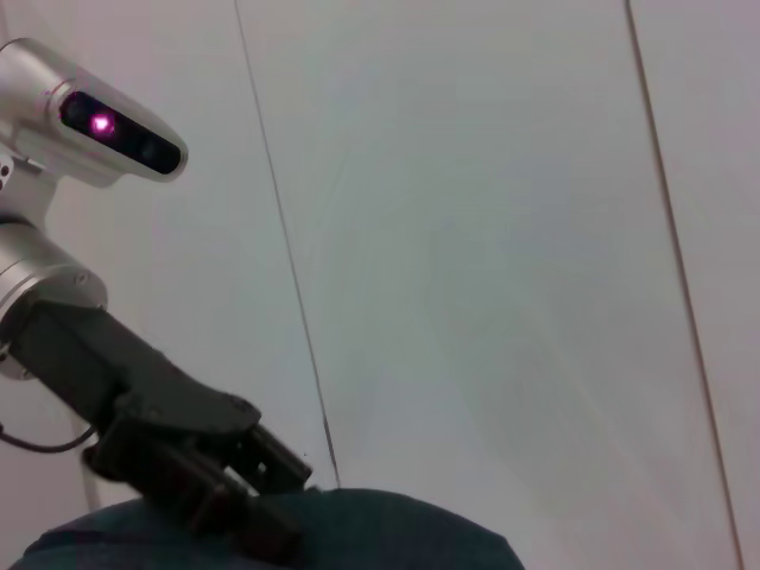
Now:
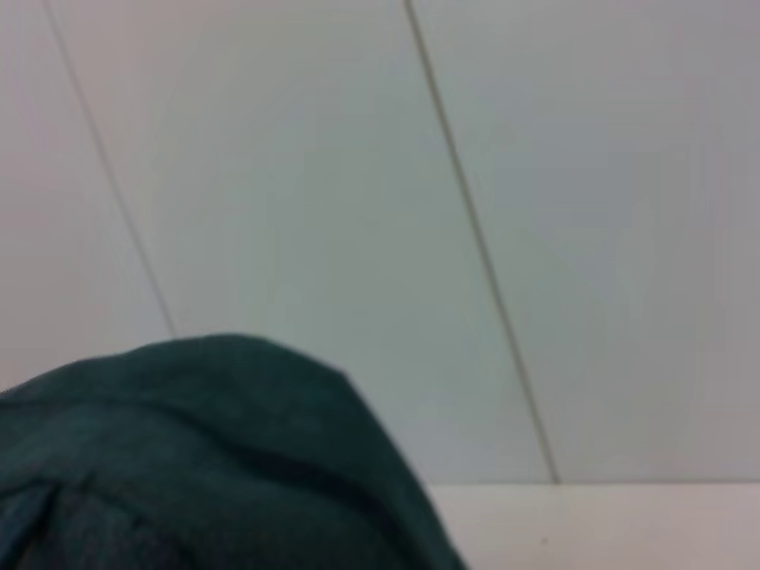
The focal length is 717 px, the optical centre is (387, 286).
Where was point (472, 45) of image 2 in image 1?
[733, 167]
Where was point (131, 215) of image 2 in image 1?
[300, 285]
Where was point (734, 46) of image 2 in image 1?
out of view
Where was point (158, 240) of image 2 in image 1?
[323, 315]
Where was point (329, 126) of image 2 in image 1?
[534, 230]
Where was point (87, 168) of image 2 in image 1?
[265, 231]
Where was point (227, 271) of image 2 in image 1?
[390, 361]
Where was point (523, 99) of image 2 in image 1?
out of view
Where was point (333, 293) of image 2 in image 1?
[506, 411]
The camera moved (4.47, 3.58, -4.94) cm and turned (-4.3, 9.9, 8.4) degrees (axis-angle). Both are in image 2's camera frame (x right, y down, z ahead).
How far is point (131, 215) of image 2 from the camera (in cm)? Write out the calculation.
In image 1: (300, 285)
Lens distortion: small
Corrected for the turn = (300, 285) rotated by (4.3, -9.9, -8.4) degrees = (167, 253)
Shift in y = 253 - 215 = 38 px
Pixels from centre = 253 - 286 = -33 px
Depth = (focal length * move down - pixels from centre * move ahead) / shift = (717 * 3.58 - (-33) * (-4.94)) / 38 = (2566.86 - 163.02) / 38 = 2403.84 / 38 = 63.3 cm
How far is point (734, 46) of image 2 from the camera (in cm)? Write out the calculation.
In image 1: out of view, so can't triangulate
Estimated depth: about 35.9 cm
